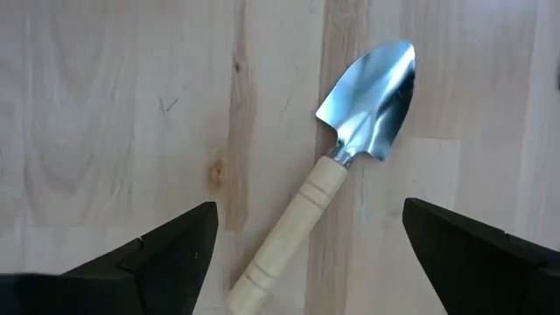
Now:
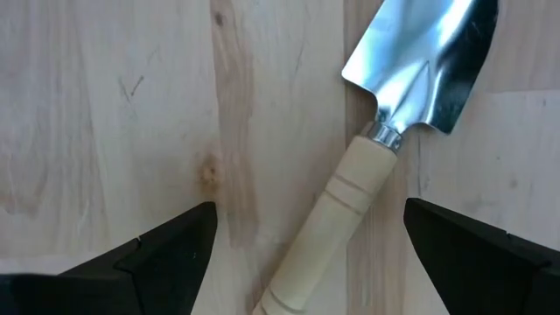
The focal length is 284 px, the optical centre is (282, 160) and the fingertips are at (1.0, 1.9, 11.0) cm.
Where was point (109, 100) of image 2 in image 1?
[150, 112]
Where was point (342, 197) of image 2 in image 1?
[311, 196]
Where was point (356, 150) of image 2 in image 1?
[322, 165]
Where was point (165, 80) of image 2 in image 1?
[193, 104]
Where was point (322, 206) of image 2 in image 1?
[296, 202]
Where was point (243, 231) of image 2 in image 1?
[236, 219]
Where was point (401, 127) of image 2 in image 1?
[352, 152]
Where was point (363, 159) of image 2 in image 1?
[326, 171]
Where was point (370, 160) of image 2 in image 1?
[331, 172]
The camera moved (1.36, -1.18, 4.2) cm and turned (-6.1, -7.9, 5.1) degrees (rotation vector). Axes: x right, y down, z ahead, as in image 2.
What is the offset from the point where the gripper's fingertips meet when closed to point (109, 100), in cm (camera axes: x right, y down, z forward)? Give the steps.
Same point in image 1: (150, 112)
Lens distortion: small
Corrected for the turn = (150, 112) rotated by (6.1, 7.9, -5.1) degrees = (188, 94)
Parallax in x = 188 - 109 = 79 px
Pixels from centre = 188 - 282 = -94 px
Depth = (focal length × move right - pixels from centre × move ahead) / parallax = (284 × 1.36 - (-94) × 4.2) / 79 = (386.24 - (-394.8)) / 79 = 781.04 / 79 = 9.9 cm
Right of the camera = (x - centre x) × depth / focal length = (109 - 282) × 9.9 / 284 = -6.0 cm
Down from the camera = (y - centre y) × depth / focal length = (100 - 160) × 9.9 / 284 = -2.1 cm
From the fingertips = (right, down, depth) - fingertips = (-6.0, -2.1, 9.9) - (1.0, 1.9, 11.0) = (-7.0, -4.0, -1.1) cm
Would the fingertips close on that exact spot? no
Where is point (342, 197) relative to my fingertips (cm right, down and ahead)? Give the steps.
Same point in image 1: (311, 196)
Lens distortion: small
Corrected for the turn = (311, 196) rotated by (6.1, 7.9, -5.1) degrees = (353, 162)
Parallax in y = 162 - 197 = -35 px
Pixels from centre = 162 - 160 = 2 px
Depth = (focal length × move down - pixels from centre × move ahead) / parallax = (284 × (-1.18) - 2 × 4.2) / (-35) = (-335.12 - 8.4) / (-35) = -343.52 / (-35) = 9.8 cm
Right of the camera = (x - centre x) × depth / focal length = (342 - 282) × 9.8 / 284 = 2.1 cm
Down from the camera = (y - centre y) × depth / focal length = (197 - 160) × 9.8 / 284 = 1.3 cm
From the fingertips = (right, down, depth) - fingertips = (2.1, 1.3, 9.8) - (1.0, 1.9, 11.0) = (1.1, -0.6, -1.2) cm
Would the fingertips close on that exact spot? yes
